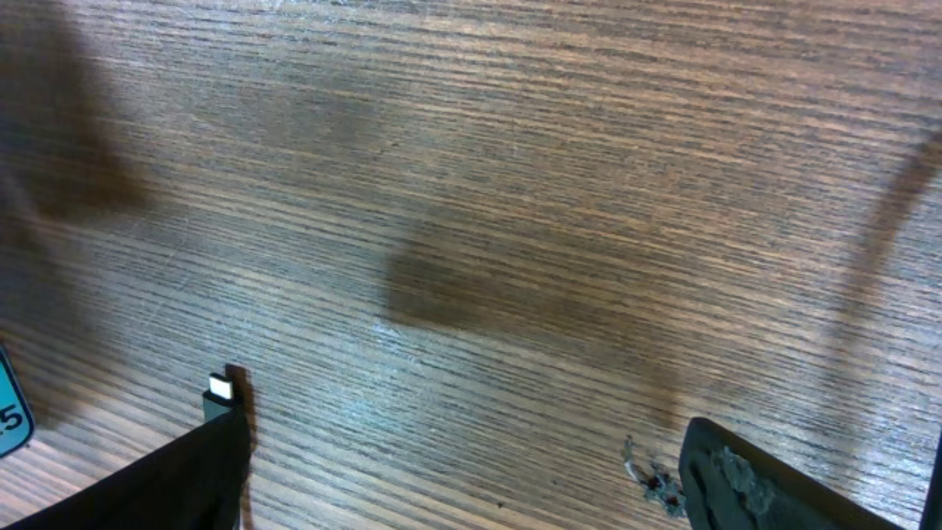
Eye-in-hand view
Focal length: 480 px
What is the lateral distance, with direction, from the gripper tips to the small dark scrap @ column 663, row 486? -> right 0.045 m
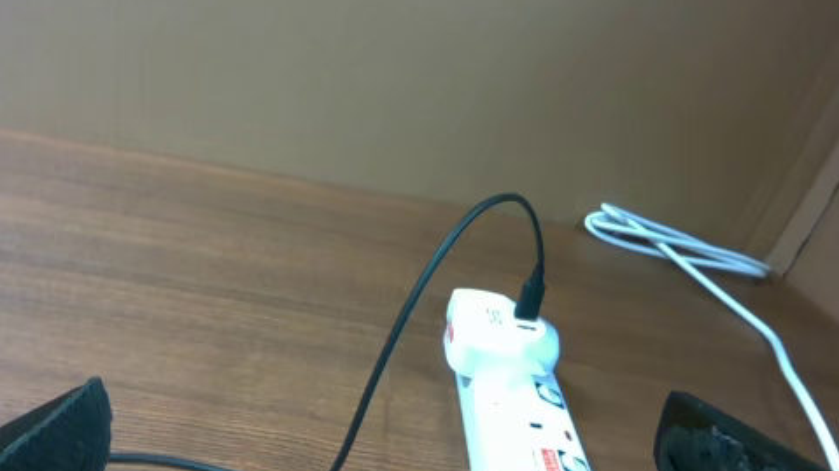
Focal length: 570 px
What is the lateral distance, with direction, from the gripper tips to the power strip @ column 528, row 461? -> right 0.074 m
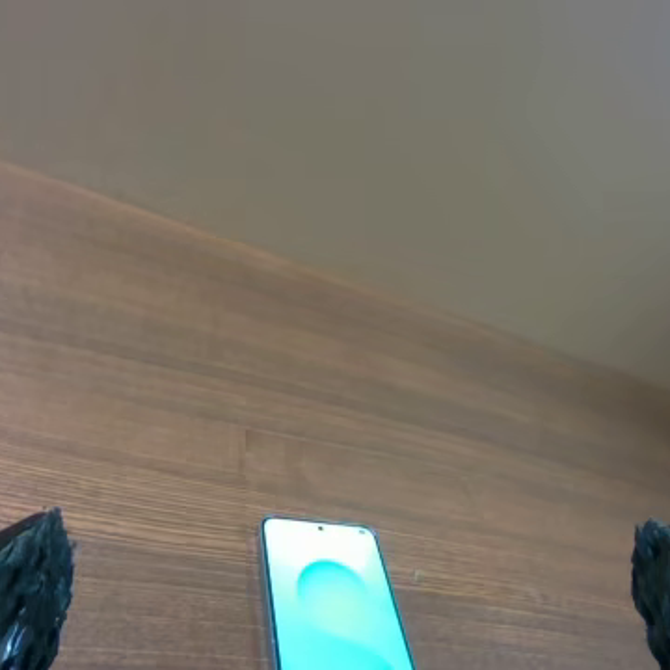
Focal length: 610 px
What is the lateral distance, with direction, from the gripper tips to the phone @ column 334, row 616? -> left 0.015 m
